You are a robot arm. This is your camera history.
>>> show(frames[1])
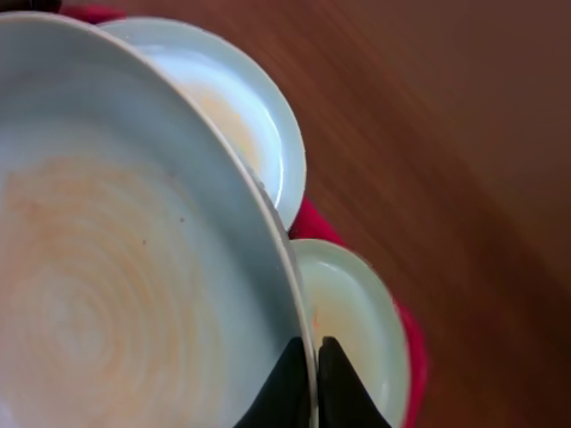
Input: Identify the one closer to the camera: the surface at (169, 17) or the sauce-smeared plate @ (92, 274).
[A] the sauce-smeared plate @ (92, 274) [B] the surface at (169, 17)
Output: A
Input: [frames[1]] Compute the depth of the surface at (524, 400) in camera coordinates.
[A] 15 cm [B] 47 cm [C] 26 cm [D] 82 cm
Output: B
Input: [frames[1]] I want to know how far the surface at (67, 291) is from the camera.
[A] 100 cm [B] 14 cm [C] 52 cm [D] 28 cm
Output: B
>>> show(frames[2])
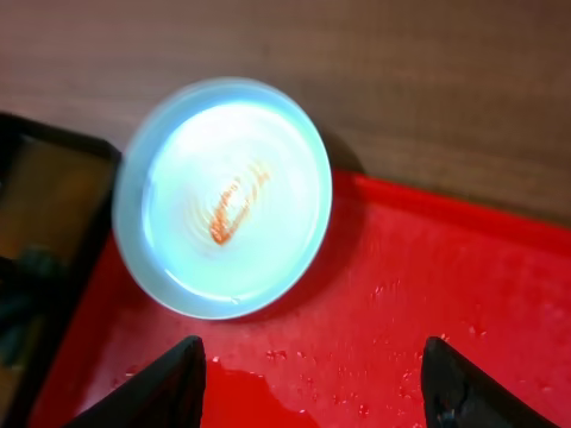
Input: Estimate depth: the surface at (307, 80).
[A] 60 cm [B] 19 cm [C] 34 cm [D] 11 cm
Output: C
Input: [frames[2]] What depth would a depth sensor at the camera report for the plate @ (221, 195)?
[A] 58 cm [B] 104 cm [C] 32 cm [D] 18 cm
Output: C
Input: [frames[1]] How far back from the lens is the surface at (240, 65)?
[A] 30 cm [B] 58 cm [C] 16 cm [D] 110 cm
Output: A
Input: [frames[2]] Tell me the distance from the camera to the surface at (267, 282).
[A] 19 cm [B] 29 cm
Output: B
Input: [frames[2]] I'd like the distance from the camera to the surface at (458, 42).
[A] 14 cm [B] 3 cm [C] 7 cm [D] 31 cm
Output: D
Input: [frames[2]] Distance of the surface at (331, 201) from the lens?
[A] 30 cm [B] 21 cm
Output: A
